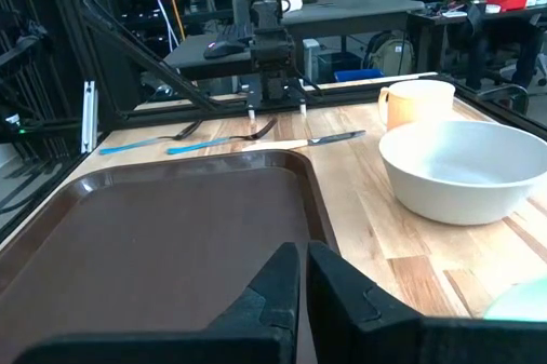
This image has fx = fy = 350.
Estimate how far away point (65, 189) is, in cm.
49.9
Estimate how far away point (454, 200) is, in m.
0.330
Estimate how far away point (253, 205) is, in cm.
44.0
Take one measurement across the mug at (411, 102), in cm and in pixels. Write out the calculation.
True size ≈ 11.4 cm
Opposite edges: (378, 109), (453, 95)
Size in the image = sqrt((453 - 378)^2 + (109 - 95)^2) = 76 px
